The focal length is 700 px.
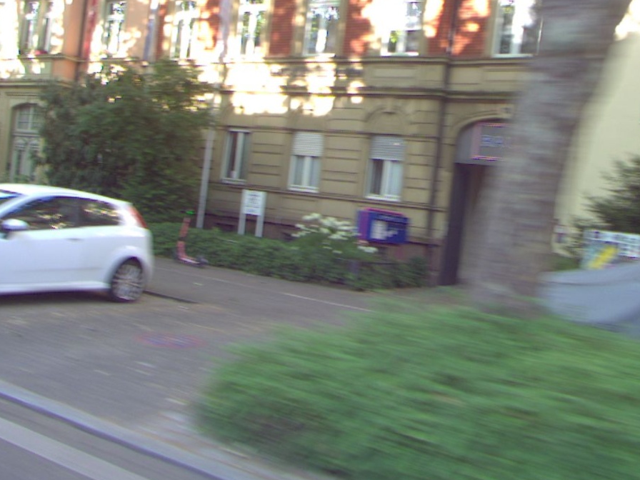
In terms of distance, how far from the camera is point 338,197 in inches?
737

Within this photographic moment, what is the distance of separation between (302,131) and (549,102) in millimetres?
14652

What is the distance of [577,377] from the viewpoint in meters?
4.78

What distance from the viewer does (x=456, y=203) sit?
1789 centimetres

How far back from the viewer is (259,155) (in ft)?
66.2

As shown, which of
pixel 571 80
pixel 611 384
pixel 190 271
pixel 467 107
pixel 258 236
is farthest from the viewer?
pixel 258 236

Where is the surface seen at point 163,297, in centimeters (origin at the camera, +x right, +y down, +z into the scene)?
(-249, 88, 1130)

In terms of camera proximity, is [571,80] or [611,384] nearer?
[611,384]

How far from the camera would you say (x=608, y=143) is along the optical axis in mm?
15394

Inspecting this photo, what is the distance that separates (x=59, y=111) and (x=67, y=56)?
6.02 meters

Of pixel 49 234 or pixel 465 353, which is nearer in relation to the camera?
pixel 465 353

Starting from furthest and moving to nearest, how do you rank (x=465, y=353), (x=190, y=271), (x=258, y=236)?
(x=258, y=236) → (x=190, y=271) → (x=465, y=353)

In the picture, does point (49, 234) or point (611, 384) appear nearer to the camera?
point (611, 384)

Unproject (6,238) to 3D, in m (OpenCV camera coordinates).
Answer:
(-3.75, -0.01, 8.52)

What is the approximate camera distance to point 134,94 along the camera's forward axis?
16601mm

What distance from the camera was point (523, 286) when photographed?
555cm

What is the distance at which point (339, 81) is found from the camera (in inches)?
742

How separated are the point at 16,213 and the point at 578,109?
26.4ft

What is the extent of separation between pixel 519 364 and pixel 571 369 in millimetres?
450

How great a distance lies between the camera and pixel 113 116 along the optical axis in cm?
1889

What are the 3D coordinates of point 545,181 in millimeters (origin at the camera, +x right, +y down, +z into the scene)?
(1744, -435, 5412)

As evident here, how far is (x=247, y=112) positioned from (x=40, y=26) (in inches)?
392

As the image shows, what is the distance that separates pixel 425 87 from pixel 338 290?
19.1 feet
